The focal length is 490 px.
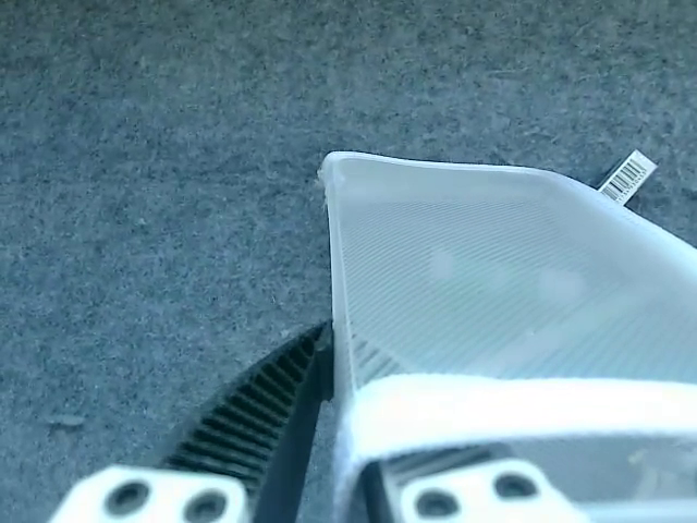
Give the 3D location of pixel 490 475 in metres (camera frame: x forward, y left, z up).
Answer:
(0.074, -0.021, -0.032)

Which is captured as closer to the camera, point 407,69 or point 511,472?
point 511,472

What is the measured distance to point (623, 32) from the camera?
30.5cm

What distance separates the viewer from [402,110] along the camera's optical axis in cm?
30.7

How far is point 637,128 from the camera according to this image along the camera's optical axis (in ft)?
0.970

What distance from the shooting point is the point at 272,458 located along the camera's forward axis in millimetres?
85

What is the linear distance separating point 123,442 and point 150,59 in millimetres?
239

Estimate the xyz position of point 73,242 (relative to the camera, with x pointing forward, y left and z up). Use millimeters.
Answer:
(305, 171, 13)

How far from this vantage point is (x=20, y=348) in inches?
11.74

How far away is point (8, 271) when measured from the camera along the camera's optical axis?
305 millimetres

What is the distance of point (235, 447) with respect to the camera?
8.7cm

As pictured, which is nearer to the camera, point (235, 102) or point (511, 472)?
point (511, 472)

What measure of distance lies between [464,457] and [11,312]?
12.47 inches

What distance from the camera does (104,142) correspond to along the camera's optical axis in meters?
0.315

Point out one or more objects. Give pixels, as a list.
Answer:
- pouch [489, 272]

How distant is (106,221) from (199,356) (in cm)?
10.3
